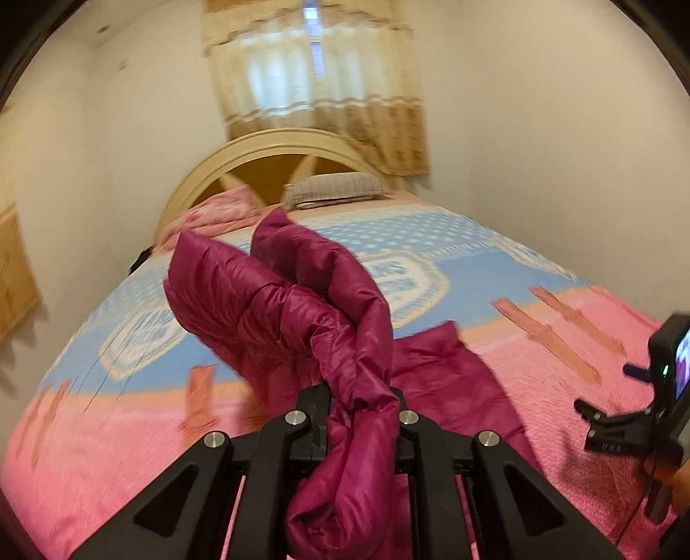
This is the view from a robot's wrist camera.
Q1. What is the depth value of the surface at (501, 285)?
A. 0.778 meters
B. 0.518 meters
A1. B. 0.518 meters

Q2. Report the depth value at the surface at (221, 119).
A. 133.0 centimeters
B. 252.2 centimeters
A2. A. 133.0 centimeters

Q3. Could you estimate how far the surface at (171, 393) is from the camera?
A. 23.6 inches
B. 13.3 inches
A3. B. 13.3 inches

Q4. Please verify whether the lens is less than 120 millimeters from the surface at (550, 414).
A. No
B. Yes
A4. A. No

